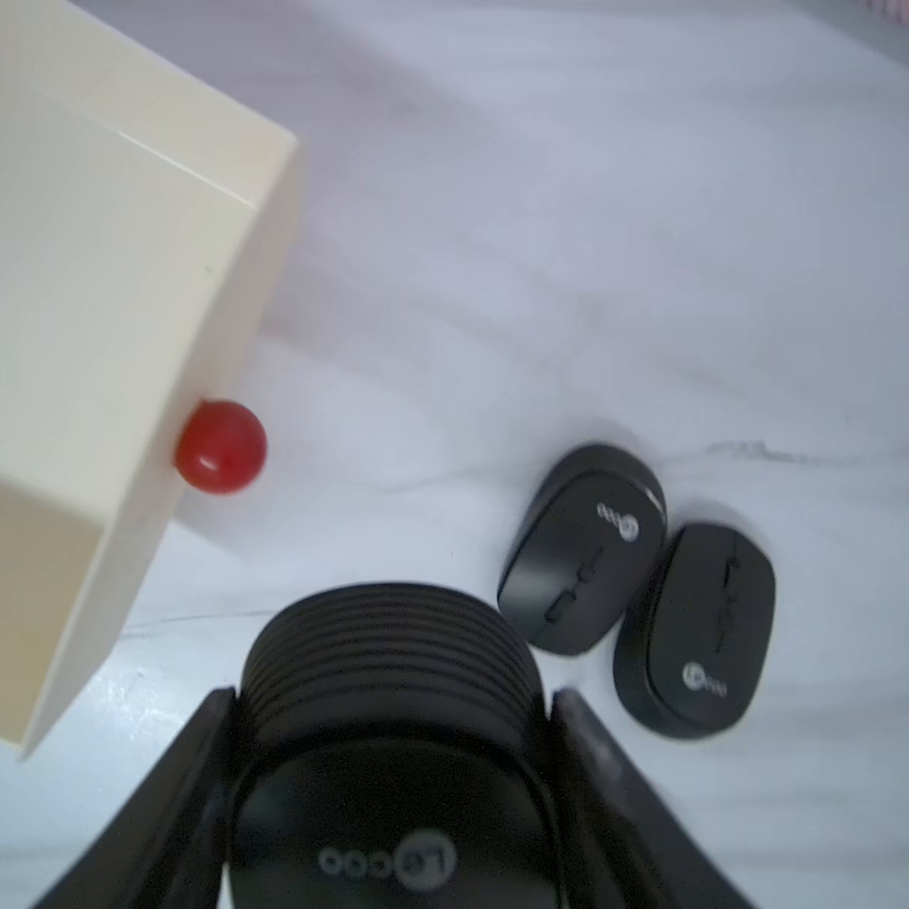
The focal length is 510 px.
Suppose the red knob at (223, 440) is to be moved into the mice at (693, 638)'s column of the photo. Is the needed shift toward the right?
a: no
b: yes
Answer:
b
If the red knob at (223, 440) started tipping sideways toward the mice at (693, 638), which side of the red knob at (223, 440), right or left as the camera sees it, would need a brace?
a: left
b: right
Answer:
b
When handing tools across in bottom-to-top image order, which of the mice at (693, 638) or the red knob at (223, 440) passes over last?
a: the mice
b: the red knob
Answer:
b
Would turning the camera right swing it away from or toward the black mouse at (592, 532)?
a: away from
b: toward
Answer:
b
